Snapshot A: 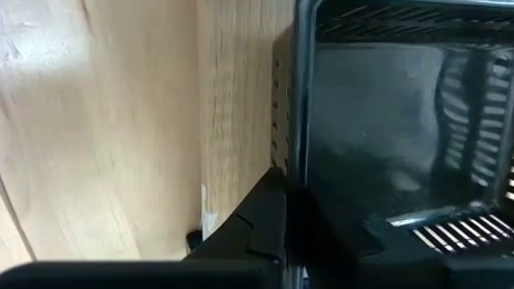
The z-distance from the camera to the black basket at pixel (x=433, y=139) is 7 in.
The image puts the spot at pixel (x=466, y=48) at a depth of 7 in.
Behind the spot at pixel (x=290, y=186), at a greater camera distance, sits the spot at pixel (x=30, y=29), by 2 in.
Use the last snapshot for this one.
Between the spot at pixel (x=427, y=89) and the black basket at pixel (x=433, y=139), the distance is 1 in.
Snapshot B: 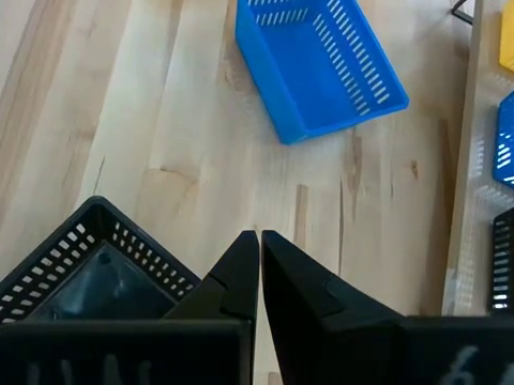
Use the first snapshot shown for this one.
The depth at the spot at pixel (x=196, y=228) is 7 in.
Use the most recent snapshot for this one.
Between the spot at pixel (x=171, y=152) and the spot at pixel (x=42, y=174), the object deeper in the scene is the spot at pixel (x=171, y=152).
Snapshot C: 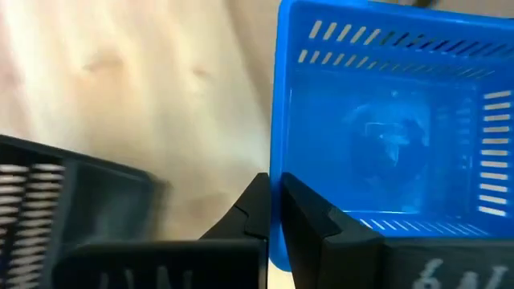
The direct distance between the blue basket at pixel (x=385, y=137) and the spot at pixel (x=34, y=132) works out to 11 in.
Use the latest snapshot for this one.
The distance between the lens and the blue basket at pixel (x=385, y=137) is 7 in.
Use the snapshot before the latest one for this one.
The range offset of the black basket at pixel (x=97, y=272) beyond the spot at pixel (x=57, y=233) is 2 in.
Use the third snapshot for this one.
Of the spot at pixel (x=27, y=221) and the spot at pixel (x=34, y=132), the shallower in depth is the spot at pixel (x=27, y=221).
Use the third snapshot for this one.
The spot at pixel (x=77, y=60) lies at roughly 8 in from the camera.
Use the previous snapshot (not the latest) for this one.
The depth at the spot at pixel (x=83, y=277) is 9 in.
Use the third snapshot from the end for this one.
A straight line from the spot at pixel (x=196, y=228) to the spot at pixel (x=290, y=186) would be 4 in long.
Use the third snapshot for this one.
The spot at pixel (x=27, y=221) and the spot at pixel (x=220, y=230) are 8 in apart.
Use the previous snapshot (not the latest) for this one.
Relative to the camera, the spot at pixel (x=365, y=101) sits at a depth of 13 in.
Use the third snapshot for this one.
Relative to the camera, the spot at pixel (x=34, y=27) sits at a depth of 8 in.
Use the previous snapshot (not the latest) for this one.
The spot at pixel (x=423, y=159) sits 14 in from the camera.
